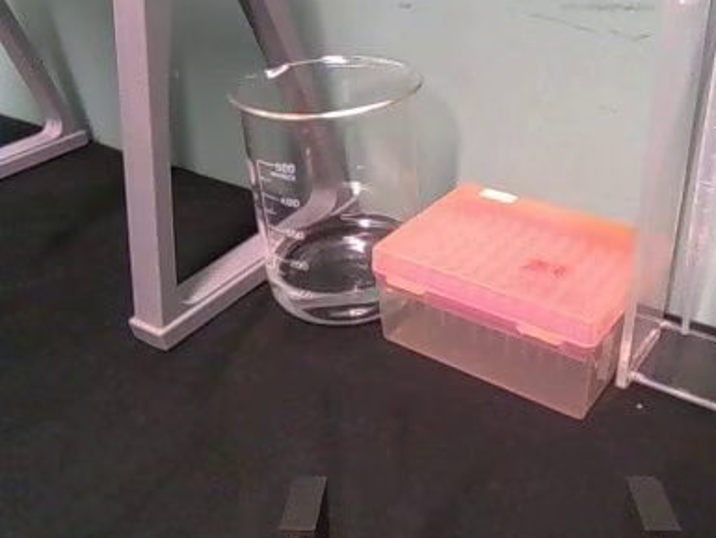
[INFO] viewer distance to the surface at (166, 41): 33.6 cm
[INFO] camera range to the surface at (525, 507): 27.6 cm
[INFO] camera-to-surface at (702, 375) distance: 32.3 cm
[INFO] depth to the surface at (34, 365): 38.2 cm
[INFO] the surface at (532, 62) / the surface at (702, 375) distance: 17.1 cm
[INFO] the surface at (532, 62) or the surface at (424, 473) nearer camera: the surface at (424, 473)
